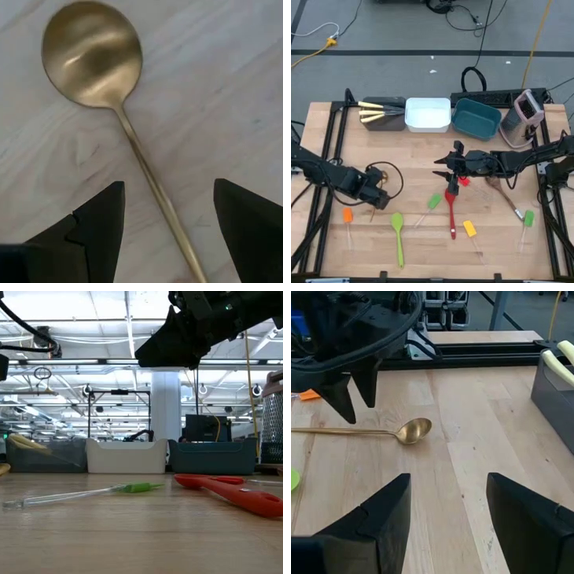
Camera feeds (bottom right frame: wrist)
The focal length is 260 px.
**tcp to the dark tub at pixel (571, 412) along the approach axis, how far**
25.5 centimetres.

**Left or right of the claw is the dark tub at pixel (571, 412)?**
Right.

